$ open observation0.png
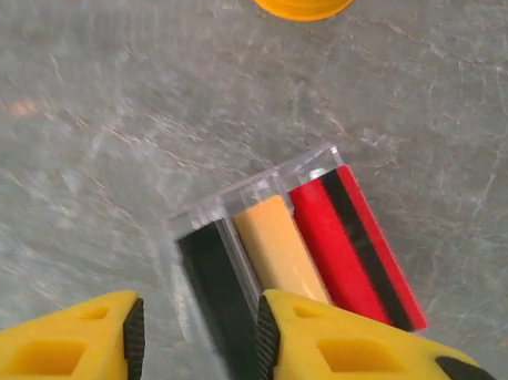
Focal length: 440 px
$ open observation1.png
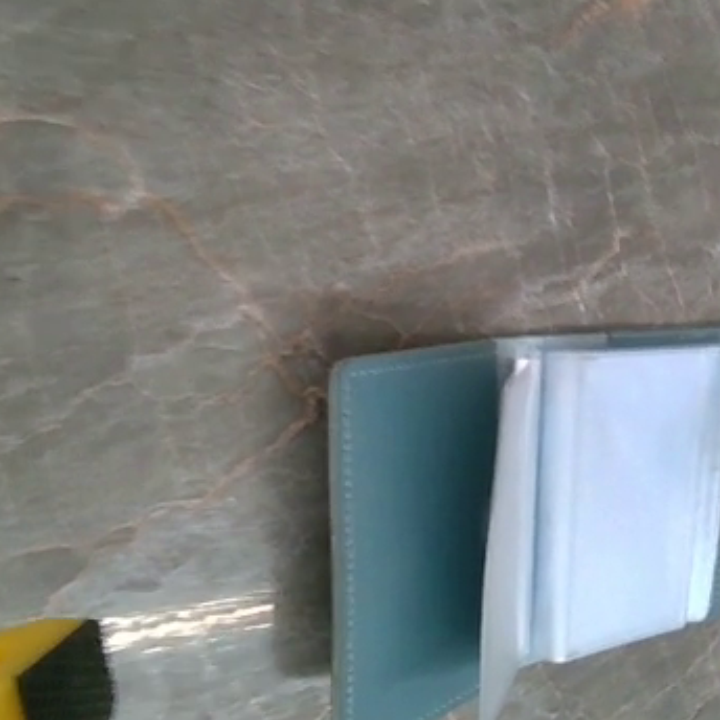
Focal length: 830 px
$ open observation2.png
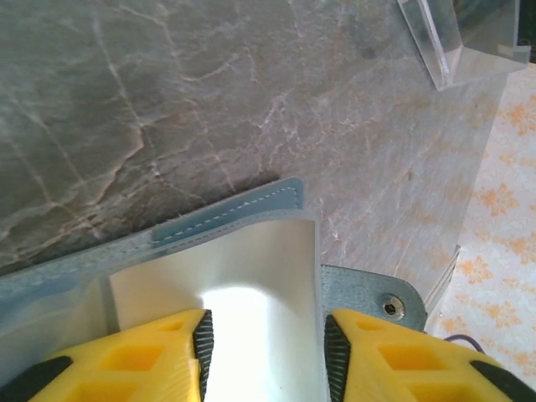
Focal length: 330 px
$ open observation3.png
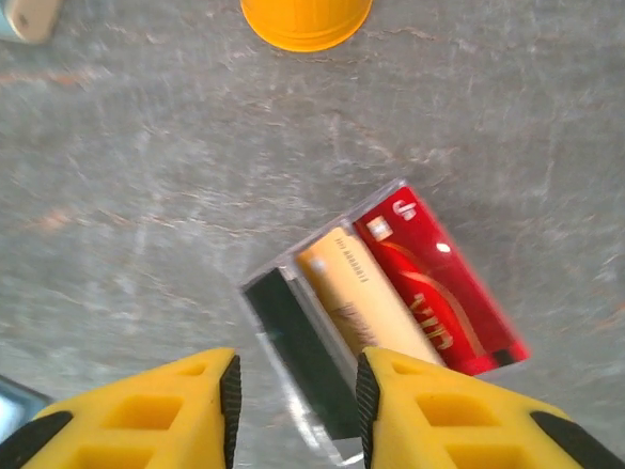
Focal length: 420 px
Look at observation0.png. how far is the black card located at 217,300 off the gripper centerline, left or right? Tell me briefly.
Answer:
Just about 9 mm right.
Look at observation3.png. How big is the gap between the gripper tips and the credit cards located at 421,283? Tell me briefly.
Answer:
roughly 122 mm
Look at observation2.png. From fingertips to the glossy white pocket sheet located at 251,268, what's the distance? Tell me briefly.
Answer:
approx 17 mm
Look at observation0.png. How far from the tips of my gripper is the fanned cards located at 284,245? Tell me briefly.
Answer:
139 mm away.
